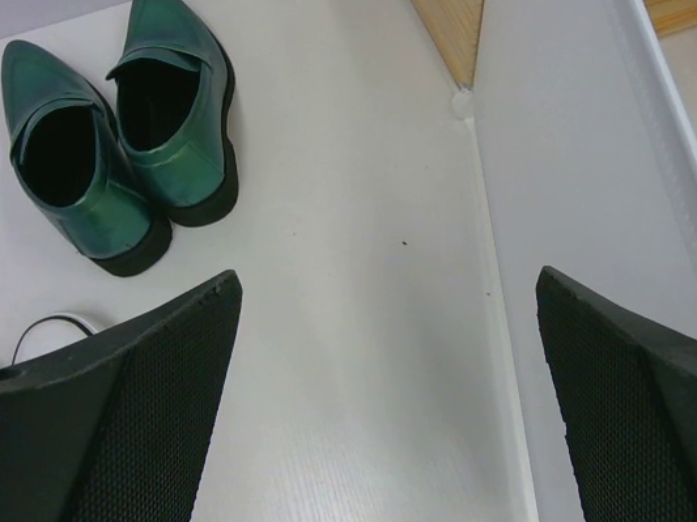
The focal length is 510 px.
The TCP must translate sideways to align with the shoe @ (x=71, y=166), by 283 mm to the left.
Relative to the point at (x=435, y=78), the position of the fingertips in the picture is lower.
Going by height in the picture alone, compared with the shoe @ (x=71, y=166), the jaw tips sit lower.
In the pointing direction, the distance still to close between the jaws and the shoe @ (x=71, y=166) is 241 mm.
